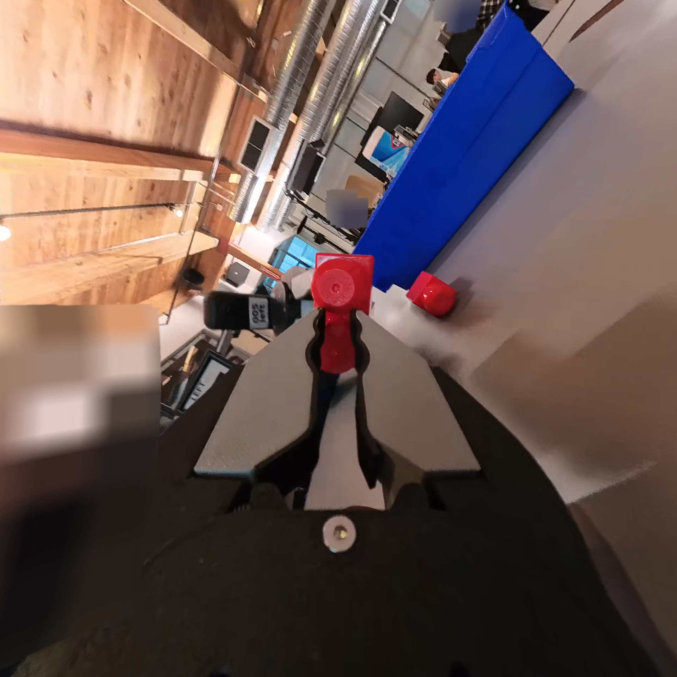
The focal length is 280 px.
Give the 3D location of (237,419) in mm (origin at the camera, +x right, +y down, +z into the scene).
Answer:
(-27, 22, 76)

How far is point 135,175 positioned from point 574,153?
12.471 feet

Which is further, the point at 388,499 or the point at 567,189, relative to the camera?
the point at 567,189

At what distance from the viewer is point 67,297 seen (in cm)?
323.1

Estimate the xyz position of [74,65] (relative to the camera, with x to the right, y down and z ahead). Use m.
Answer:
(-2.070, -2.144, 2.230)

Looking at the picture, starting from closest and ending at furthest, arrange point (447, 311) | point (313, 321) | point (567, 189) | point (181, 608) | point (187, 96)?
point (181, 608)
point (313, 321)
point (567, 189)
point (447, 311)
point (187, 96)

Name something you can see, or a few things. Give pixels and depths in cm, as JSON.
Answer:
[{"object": "long blue plastic bin", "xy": [465, 161], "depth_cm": 32.2}, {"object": "grey matte tabletop", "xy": [586, 293], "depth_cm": 14.0}, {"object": "glossy red two-stud plastic block", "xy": [342, 289], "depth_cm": 13.5}, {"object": "small red single-stud plastic block", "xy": [432, 293], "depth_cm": 25.4}]

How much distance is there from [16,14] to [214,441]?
11.141 feet

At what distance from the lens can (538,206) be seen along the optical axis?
223 millimetres

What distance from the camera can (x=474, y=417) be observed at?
77mm

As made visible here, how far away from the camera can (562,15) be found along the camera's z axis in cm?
47.8

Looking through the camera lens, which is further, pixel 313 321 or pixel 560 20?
pixel 560 20

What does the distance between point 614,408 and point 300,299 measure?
261 millimetres

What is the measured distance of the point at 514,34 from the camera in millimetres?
260

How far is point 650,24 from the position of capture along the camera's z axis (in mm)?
218

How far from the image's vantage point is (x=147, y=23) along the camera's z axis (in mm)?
2550

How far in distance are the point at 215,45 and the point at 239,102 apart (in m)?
0.837

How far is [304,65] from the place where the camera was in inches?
150.48
